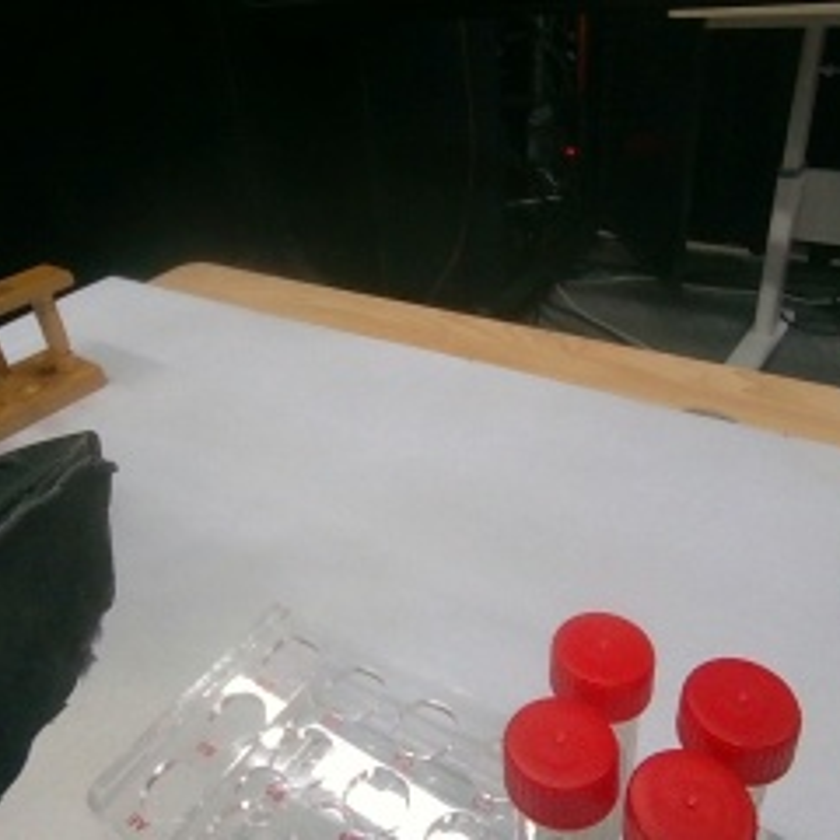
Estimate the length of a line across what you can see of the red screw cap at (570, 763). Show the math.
True size: about 1.9 cm
Opposite edges: (505, 763), (617, 763)
Size in the image = 617 - 505 = 112 px
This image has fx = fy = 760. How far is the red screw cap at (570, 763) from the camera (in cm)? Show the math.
Depth = focal length * true size / size in the image = 760 * 1.9 / 112 = 12.9 cm
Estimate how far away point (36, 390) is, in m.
0.514
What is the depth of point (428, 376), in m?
0.504
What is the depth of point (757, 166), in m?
1.976
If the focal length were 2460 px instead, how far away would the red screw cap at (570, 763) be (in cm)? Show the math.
Depth = focal length * true size / size in the image = 2460 * 1.9 / 112 = 41.7 cm
